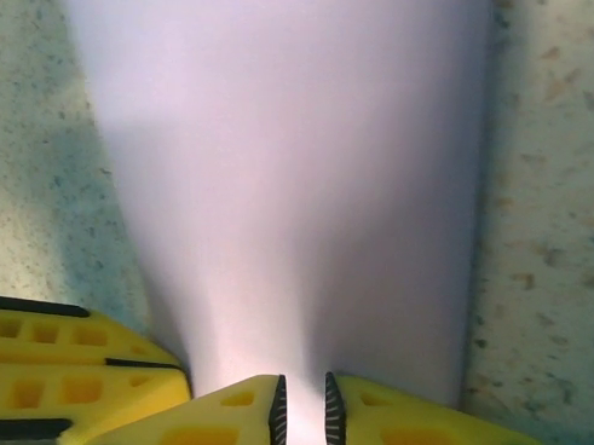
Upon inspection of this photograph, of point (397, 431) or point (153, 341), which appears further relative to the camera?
point (153, 341)

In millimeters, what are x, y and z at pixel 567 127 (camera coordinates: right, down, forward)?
(36, -12, 62)

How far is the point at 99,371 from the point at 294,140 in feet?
0.26

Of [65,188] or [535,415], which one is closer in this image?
[535,415]

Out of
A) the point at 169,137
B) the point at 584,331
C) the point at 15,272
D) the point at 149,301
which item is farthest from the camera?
the point at 15,272

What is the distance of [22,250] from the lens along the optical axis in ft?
0.72

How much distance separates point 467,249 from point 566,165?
19 millimetres

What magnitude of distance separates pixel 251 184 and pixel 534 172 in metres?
0.06

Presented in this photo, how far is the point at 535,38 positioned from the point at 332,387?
66 mm

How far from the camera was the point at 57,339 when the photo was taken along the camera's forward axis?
13.2cm

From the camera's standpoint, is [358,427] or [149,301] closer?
[358,427]

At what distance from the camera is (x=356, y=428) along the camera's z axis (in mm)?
68

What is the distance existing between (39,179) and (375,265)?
15.8cm

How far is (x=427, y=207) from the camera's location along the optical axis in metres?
0.08

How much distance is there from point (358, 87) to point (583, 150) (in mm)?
37

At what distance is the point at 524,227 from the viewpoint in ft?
0.22

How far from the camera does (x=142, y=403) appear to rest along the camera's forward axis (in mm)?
119

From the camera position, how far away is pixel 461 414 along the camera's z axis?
0.236 feet

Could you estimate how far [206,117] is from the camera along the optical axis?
11.2 cm

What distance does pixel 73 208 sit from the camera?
172 mm

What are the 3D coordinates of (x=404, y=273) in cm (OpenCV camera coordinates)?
(1.9, 0.9, 8.3)

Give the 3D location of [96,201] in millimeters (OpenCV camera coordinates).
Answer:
(-67, -7, 158)

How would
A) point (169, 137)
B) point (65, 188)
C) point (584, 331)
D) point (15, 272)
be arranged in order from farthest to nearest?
point (15, 272) > point (65, 188) > point (169, 137) > point (584, 331)
